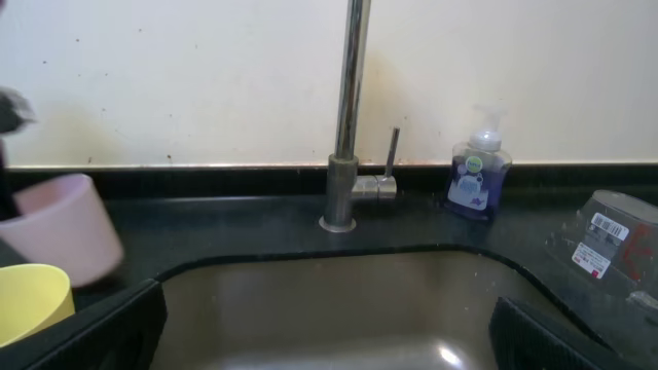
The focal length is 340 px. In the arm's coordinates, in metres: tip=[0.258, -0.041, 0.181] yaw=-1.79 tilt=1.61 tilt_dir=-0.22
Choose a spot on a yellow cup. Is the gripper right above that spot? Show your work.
Yellow cup: pixel (35, 284)
Going straight down, the gripper lands: below the image
Offset right in the image ~ -0.198 m
Offset up in the image ~ 0.093 m
Image right, in the arm's axes = (cos(yaw), sin(yaw)) = (cos(-1.79), sin(-1.79)) = (-0.217, -0.976)
Image up, in the arm's axes = (-sin(yaw), cos(yaw)) = (0.976, -0.217)
Move = offset right * image right + offset up * image up = -0.198 * (-0.217, -0.976) + 0.093 * (0.976, -0.217) = (0.134, 0.173) m
New position = tip + move = (0.258, -0.041) + (0.134, 0.173) = (0.392, 0.132) m
Distance to move = sqrt(0.134**2 + 0.173**2) = 0.219 m
Lined up (within 0.02 m)? 0.219 >= 0.02, so no
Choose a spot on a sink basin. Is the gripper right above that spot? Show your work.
Sink basin: pixel (385, 311)
Going straight down, the gripper lands: below the image
Offset right in the image ~ 0.070 m
Offset up in the image ~ 0.241 m
Image right, in the arm's axes = (cos(yaw), sin(yaw)) = (cos(-1.79), sin(-1.79)) = (-0.217, -0.976)
Image up, in the arm's axes = (-sin(yaw), cos(yaw)) = (0.976, -0.217)
Move = offset right * image right + offset up * image up = 0.070 * (-0.217, -0.976) + 0.241 * (0.976, -0.217) = (0.220, -0.121) m
New position = tip + move = (0.258, -0.041) + (0.220, -0.121) = (0.478, -0.162) m
Distance to move = sqrt(0.220**2 + (-0.121)**2) = 0.251 m
Lined up (within 0.02 m)? 0.251 >= 0.02, so no
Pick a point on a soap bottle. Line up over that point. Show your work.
Soap bottle: pixel (480, 162)
Going straight down, the gripper lands: below the image
Offset right in the image ~ 0.208 m
Offset up in the image ~ 0.369 m
Image right, in the arm's axes = (cos(yaw), sin(yaw)) = (cos(-1.79), sin(-1.79)) = (-0.217, -0.976)
Image up, in the arm's axes = (-sin(yaw), cos(yaw)) = (0.976, -0.217)
Move = offset right * image right + offset up * image up = 0.208 * (-0.217, -0.976) + 0.369 * (0.976, -0.217) = (0.315, -0.283) m
New position = tip + move = (0.258, -0.041) + (0.315, -0.283) = (0.573, -0.324) m
Distance to move = sqrt(0.315**2 + (-0.283)**2) = 0.423 m
Lined up already (within 0.02 m)? 0.423 >= 0.02, so no
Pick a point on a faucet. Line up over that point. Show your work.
Faucet: pixel (351, 188)
Going straight down, the gripper lands: below the image
Offset right in the image ~ 0.024 m
Offset up in the image ~ 0.303 m
Image right, in the arm's axes = (cos(yaw), sin(yaw)) = (cos(-1.79), sin(-1.79)) = (-0.217, -0.976)
Image up, in the arm's axes = (-sin(yaw), cos(yaw)) = (0.976, -0.217)
Move = offset right * image right + offset up * image up = 0.024 * (-0.217, -0.976) + 0.303 * (0.976, -0.217) = (0.291, -0.089) m
New position = tip + move = (0.258, -0.041) + (0.291, -0.089) = (0.549, -0.130) m
Distance to move = sqrt(0.291**2 + (-0.089)**2) = 0.304 m
Lined up already (within 0.02 m)? 0.304 >= 0.02, so no
